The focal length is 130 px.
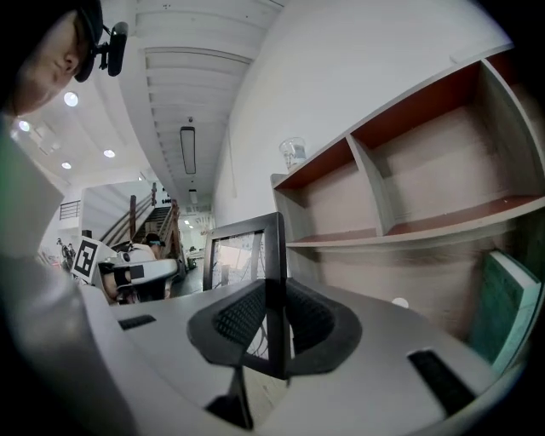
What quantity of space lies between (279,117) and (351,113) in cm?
42.1

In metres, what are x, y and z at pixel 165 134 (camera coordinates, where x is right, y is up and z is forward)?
(-1.659, 1.265, 1.439)

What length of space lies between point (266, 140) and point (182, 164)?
2.419m

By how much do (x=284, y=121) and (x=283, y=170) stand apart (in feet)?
0.853

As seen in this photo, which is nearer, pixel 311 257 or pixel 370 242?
pixel 370 242

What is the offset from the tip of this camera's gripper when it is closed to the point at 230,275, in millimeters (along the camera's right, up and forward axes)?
(-38, -9, 19)

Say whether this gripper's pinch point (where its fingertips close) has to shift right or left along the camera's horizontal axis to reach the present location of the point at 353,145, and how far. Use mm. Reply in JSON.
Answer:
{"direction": "right", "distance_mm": 162}

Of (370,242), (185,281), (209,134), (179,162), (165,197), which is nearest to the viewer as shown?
(370,242)

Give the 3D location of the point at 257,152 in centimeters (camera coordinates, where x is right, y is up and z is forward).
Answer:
(-11.0, 45.5, 85.6)

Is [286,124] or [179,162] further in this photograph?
[179,162]

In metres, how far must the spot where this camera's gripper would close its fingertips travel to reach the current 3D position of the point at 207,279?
0.080

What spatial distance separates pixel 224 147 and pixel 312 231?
1.997 m

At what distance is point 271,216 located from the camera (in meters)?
0.127

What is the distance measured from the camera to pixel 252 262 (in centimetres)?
12.1

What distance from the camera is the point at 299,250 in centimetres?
47.2

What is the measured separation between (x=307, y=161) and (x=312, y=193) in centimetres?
18.4

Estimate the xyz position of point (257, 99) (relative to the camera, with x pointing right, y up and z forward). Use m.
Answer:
(-0.119, 0.904, 0.781)

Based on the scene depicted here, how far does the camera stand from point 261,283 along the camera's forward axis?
10.0cm

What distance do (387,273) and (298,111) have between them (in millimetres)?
685

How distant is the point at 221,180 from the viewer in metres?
2.114

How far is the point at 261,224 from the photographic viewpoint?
0.127 meters

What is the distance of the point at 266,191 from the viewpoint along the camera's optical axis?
79.7 centimetres

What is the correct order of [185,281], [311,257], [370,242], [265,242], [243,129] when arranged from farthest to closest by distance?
[185,281] > [243,129] > [311,257] > [370,242] > [265,242]

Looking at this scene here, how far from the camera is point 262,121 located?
0.748 meters

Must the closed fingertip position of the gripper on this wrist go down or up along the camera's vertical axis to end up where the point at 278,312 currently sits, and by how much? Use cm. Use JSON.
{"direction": "down", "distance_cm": 3.4}

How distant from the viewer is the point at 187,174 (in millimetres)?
2601
